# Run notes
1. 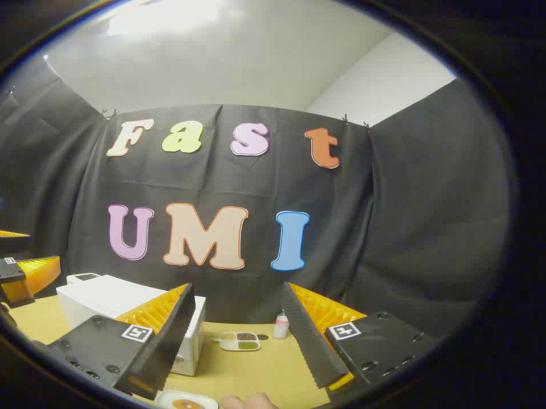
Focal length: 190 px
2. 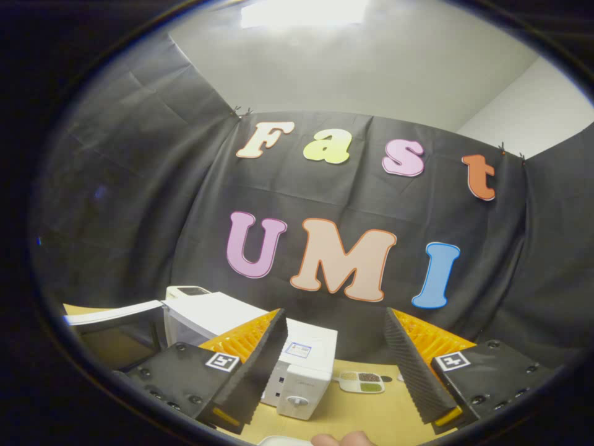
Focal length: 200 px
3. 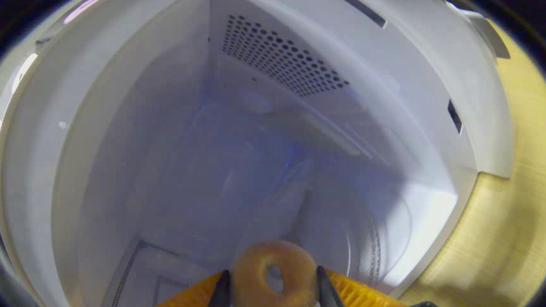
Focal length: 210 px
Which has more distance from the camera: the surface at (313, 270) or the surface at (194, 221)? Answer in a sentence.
Between the surface at (194, 221) and the surface at (313, 270), the object deeper in the scene is the surface at (194, 221).
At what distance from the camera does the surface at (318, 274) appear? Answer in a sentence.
Seen from the camera, the surface at (318, 274) lies at a depth of 4.4 inches.
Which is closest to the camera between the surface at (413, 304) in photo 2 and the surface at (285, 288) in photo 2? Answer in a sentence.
Comparing the surface at (413, 304) in photo 2 and the surface at (285, 288) in photo 2, the smaller distance from the camera belongs to the surface at (413, 304) in photo 2.
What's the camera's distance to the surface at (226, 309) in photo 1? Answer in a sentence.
Measured from the camera, the surface at (226, 309) in photo 1 is 27.6 inches away.
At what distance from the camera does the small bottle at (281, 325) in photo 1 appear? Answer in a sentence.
The image puts the small bottle at (281, 325) in photo 1 at a depth of 23.7 inches.
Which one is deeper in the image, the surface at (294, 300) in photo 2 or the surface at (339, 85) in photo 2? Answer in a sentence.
Of the surface at (339, 85) in photo 2 and the surface at (294, 300) in photo 2, the more remote from the camera is the surface at (339, 85) in photo 2.
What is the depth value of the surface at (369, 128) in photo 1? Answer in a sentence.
Looking through the camera, the surface at (369, 128) in photo 1 is about 39.6 inches away.
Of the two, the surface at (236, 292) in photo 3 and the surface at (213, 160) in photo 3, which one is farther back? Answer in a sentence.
In terms of distance to the camera, between the surface at (236, 292) in photo 3 and the surface at (213, 160) in photo 3 the larger belongs to the surface at (213, 160) in photo 3.
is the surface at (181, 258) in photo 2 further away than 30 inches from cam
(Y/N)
Y
